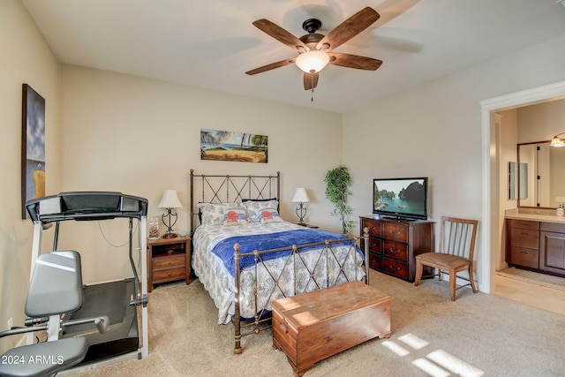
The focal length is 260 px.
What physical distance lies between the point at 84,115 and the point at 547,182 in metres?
7.52

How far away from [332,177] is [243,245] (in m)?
3.25

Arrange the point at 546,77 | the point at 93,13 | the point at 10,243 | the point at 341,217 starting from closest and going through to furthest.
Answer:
the point at 10,243 → the point at 93,13 → the point at 546,77 → the point at 341,217

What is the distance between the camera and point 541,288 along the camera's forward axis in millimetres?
3555

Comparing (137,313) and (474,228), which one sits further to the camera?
(474,228)

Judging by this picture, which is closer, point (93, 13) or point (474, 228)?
point (93, 13)

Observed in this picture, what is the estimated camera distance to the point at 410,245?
380 centimetres

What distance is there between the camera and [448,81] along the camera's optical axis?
383 centimetres

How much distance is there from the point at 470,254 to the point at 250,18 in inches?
153

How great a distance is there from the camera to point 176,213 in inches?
162

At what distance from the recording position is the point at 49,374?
4.48 ft

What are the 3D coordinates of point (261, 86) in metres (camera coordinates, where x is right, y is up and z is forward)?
(-0.34, 1.68, 4.25)

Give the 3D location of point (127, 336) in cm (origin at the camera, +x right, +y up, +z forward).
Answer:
(-144, -138, 240)

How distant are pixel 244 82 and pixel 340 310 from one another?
3.49 m

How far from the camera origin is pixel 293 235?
3.10 metres

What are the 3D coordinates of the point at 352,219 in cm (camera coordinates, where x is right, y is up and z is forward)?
(151, -66, 554)

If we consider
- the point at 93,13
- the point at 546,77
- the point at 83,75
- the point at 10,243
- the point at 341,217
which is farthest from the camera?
the point at 341,217

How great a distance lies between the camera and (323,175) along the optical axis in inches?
220

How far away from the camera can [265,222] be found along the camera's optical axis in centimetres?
415

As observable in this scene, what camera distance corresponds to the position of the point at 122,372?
79.0 inches

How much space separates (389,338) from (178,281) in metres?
2.97

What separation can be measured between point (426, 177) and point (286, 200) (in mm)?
2489

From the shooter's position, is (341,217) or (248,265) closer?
(248,265)
